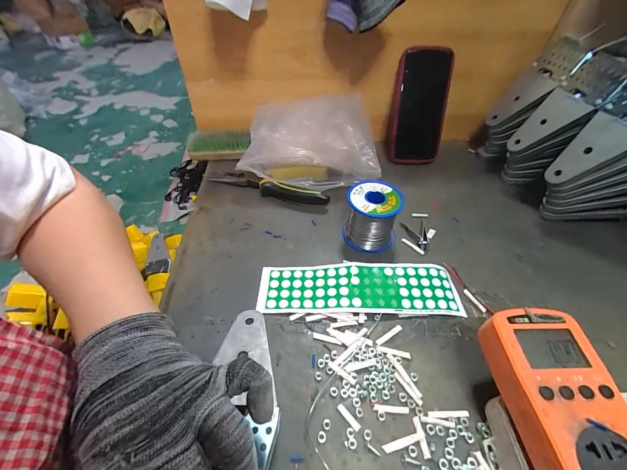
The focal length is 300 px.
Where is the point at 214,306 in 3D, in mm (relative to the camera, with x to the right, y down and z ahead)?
(-106, 77, 321)

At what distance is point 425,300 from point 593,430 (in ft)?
0.511

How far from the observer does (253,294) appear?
1.095 feet

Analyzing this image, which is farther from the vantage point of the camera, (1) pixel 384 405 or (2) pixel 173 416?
(1) pixel 384 405

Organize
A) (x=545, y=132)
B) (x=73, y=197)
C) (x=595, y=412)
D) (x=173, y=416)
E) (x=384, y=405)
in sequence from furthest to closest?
(x=545, y=132)
(x=73, y=197)
(x=384, y=405)
(x=595, y=412)
(x=173, y=416)

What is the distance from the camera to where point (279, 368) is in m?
0.273

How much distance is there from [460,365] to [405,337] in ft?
0.176

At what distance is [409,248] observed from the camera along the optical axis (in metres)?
0.383

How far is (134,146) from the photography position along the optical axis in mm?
2159

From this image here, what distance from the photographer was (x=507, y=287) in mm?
345

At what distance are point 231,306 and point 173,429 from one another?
16.2cm

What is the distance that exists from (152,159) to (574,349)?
224.6cm

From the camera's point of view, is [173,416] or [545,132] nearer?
[173,416]

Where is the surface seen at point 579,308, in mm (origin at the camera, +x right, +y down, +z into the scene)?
(293, 81, 331)

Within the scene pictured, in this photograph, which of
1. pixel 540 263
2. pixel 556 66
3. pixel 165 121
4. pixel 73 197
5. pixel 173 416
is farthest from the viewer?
pixel 165 121

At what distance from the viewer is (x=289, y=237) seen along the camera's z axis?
1.286 ft

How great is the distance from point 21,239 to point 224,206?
0.713 feet

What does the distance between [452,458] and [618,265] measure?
1.118ft

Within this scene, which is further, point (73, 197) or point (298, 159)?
point (298, 159)

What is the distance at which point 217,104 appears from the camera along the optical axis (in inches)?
20.45

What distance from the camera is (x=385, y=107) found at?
0.528 m

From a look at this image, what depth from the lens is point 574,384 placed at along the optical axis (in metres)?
0.201

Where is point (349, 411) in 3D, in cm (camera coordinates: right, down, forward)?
(3.0, 14.8, 25.1)
